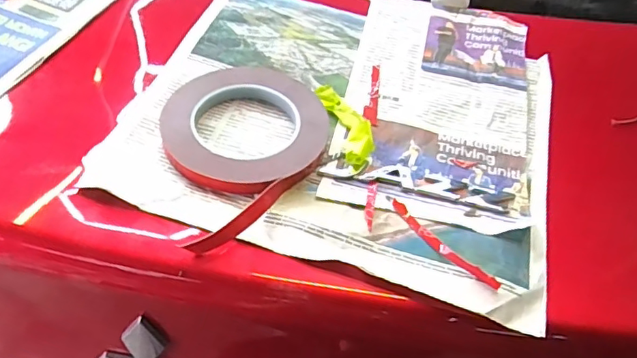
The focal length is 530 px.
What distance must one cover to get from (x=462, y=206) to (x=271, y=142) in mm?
150

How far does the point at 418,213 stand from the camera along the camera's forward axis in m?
0.369

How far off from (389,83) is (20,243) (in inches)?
12.14

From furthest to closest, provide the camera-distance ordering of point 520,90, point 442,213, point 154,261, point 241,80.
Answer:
point 520,90
point 241,80
point 442,213
point 154,261

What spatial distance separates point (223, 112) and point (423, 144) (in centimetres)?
16.1

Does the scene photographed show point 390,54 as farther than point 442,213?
Yes

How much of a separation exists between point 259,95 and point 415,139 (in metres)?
0.129

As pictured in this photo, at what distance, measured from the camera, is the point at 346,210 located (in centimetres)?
36.5

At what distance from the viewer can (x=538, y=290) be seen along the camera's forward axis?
0.340 meters

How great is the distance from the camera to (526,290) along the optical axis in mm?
337

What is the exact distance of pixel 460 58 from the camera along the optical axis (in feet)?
1.601

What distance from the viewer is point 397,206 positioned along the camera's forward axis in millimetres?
370

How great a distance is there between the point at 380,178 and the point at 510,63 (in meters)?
0.195

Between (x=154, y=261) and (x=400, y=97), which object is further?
(x=400, y=97)

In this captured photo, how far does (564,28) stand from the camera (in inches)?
21.60

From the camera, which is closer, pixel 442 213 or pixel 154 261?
pixel 154 261

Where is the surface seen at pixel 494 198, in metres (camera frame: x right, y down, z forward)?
(0.131, 0.014, 0.394)

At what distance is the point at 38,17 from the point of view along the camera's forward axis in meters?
0.481

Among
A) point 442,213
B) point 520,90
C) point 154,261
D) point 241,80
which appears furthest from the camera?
point 520,90

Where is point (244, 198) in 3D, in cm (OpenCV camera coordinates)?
(-5.1, 1.3, 36.3)

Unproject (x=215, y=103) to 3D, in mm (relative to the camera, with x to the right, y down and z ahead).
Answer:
(-81, -60, 416)

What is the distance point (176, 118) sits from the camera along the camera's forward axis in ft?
1.291

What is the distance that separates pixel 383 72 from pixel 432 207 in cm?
14.9
